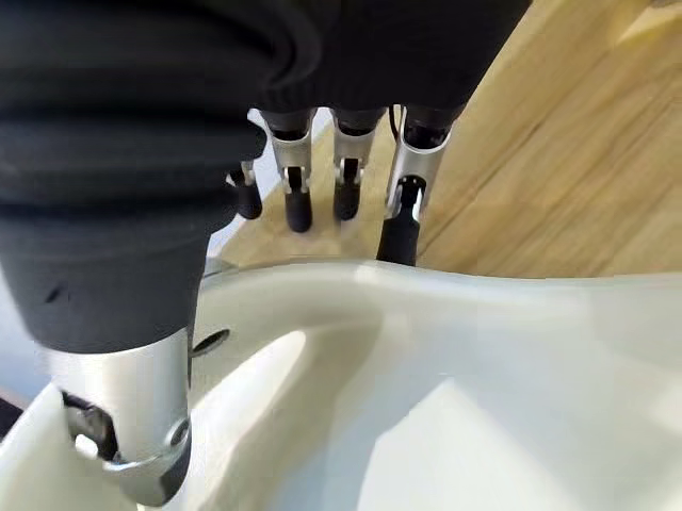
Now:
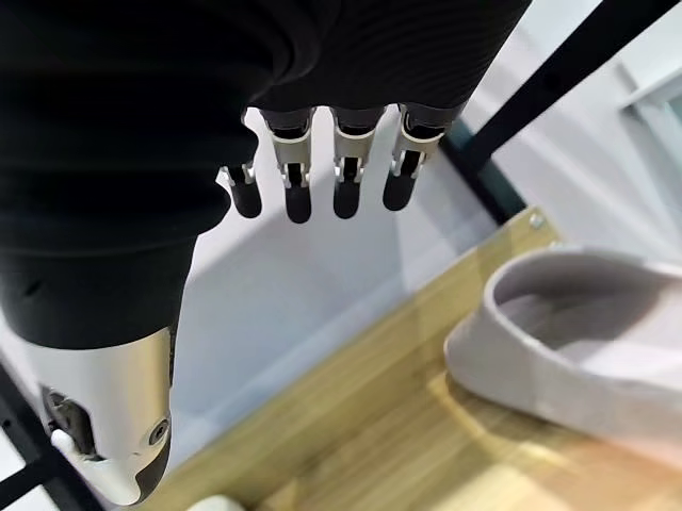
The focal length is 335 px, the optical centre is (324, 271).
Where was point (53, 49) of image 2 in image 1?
on the gripper
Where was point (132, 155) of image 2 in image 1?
on the gripper
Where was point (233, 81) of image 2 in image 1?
on the gripper
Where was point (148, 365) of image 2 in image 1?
on the gripper
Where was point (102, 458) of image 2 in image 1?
on the gripper
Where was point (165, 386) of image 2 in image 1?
on the gripper
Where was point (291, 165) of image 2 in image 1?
on the gripper
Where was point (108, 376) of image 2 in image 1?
moved
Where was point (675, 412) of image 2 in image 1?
out of view
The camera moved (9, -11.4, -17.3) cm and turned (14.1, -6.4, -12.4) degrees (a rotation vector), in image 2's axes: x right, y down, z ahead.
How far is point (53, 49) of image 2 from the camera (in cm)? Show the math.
Match in image 1: it moves with the camera, so can't triangulate
Depth ≈ 3.9 cm
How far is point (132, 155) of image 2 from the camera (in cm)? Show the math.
Match in image 1: it moves with the camera, so can't triangulate
Depth ≈ 5.0 cm
